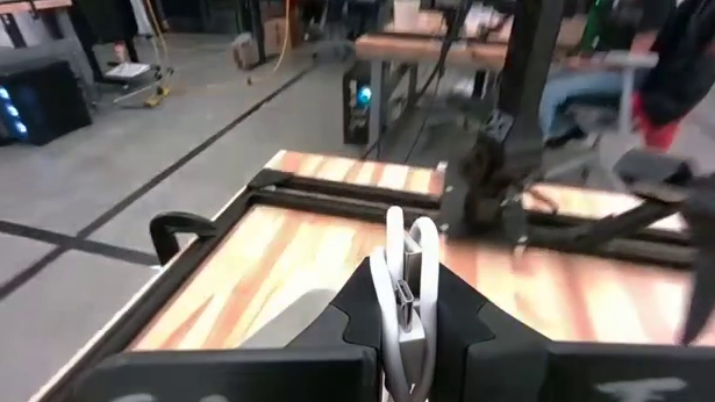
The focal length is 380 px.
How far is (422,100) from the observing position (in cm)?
292.6

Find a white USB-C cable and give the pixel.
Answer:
[408, 300]

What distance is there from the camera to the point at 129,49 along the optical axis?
3746 millimetres

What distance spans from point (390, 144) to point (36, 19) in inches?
113.48

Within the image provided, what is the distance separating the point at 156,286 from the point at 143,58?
4.316 metres

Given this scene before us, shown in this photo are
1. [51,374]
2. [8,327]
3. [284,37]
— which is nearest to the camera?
[51,374]

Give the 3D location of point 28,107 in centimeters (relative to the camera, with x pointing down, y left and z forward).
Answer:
(-62.4, 219.6, 251.2)

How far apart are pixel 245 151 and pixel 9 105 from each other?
1.533m

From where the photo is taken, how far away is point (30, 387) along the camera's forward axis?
119.1 cm

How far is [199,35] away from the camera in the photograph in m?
5.181

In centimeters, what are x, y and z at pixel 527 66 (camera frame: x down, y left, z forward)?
(-15.1, -19.1, 42.3)

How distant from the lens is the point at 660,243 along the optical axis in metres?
0.521

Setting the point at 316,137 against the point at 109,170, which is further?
the point at 316,137

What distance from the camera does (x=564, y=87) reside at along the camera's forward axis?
1.647m

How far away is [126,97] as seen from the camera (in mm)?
3344

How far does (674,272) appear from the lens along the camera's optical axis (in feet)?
1.610

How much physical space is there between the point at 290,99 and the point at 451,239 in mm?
3107

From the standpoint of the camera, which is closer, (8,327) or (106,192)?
(8,327)
